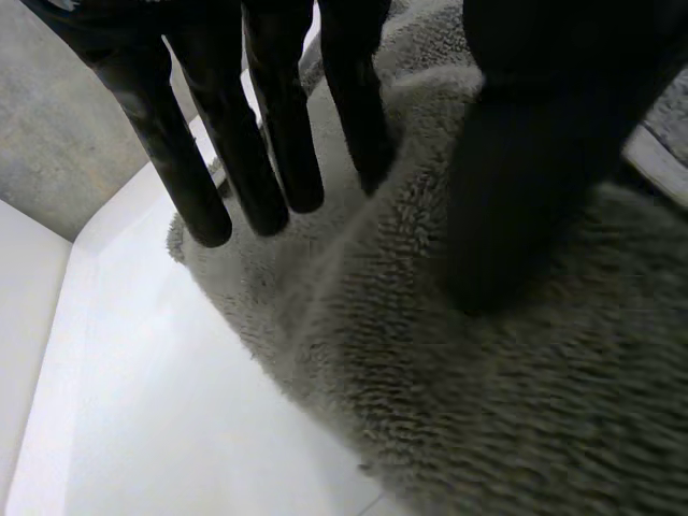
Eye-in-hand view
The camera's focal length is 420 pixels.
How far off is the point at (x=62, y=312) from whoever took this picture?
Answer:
The point at (x=62, y=312) sits about 16.4 in away.
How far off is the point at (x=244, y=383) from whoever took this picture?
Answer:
The point at (x=244, y=383) sits about 7.7 in away.
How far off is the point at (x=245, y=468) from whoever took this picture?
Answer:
The point at (x=245, y=468) sits about 6.5 in away.
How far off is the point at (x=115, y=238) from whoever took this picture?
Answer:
The point at (x=115, y=238) sits about 17.5 in away.
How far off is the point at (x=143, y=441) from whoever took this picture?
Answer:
The point at (x=143, y=441) sits about 8.5 in away.
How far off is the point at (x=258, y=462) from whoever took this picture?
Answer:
The point at (x=258, y=462) sits about 6.4 in away.
